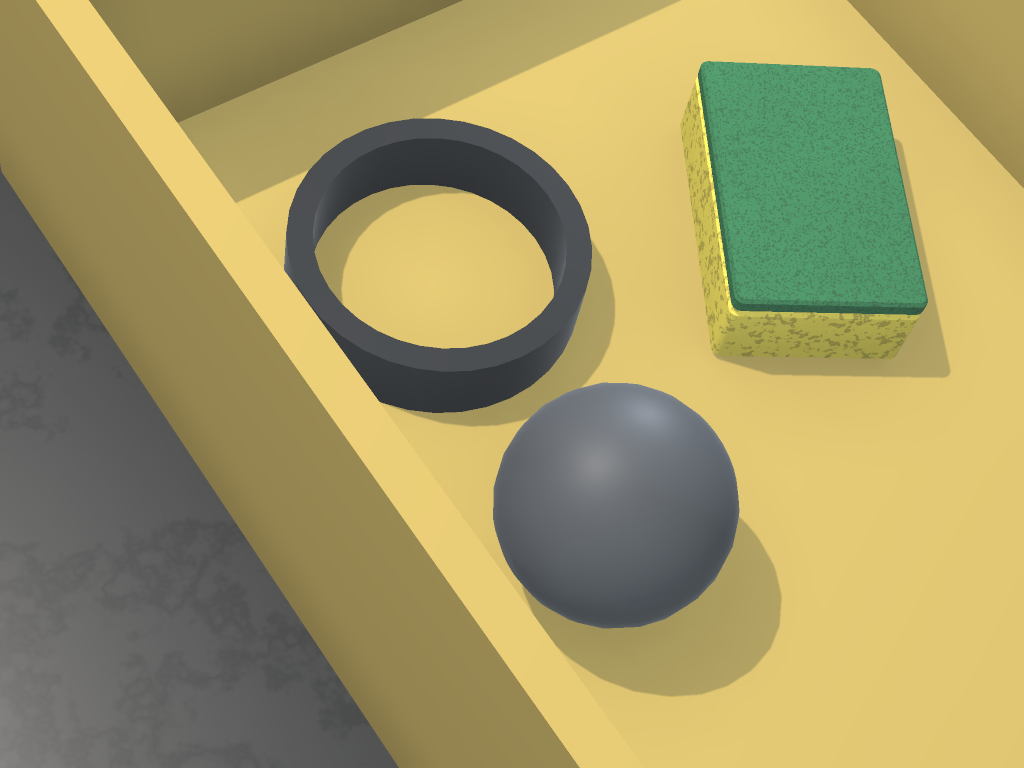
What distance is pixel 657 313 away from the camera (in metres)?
0.574

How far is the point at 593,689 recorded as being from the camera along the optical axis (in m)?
0.507

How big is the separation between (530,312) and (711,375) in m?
0.059

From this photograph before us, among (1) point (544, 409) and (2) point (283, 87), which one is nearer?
(1) point (544, 409)

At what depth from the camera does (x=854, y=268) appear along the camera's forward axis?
21.77 inches

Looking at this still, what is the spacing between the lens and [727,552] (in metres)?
0.490

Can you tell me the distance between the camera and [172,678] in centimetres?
49.5

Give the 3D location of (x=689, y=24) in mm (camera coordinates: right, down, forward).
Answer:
(62, -125, 638)

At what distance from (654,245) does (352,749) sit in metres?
0.192

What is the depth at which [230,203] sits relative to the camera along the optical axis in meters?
0.431

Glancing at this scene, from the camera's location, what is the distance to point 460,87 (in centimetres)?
60.9

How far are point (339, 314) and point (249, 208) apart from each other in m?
0.064

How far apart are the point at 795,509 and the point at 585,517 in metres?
0.101

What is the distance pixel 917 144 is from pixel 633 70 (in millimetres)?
100

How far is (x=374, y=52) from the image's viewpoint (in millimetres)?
612

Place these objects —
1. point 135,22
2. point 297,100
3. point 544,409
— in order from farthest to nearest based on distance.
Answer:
point 297,100 > point 135,22 > point 544,409

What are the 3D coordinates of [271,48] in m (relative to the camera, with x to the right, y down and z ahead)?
(-0.076, -0.107, 0.584)

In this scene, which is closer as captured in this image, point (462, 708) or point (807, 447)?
point (462, 708)

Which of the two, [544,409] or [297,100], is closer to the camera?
[544,409]

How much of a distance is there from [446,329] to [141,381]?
3.64 inches

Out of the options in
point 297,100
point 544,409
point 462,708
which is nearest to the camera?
point 462,708

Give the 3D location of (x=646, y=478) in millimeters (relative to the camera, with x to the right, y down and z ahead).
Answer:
(34, 24, 468)

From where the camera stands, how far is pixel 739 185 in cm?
56.3
